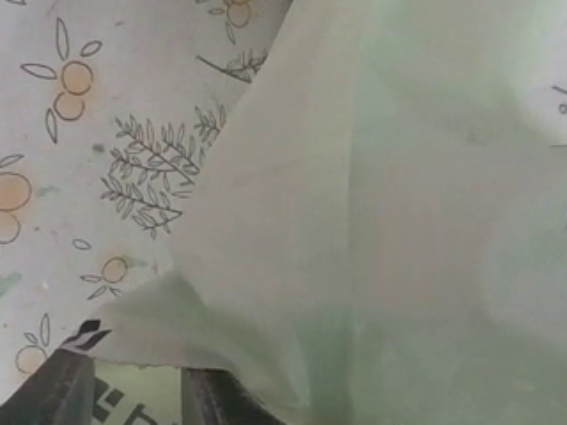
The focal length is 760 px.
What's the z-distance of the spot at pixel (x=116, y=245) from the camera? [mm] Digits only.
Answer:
225
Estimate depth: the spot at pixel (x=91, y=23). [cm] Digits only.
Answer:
20.5
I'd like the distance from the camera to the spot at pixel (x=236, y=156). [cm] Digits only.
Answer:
13.2
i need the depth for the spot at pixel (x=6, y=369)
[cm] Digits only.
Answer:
20.8
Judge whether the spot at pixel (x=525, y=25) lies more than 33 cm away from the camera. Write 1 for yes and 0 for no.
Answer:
0
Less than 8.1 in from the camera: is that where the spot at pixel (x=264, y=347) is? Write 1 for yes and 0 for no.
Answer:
1
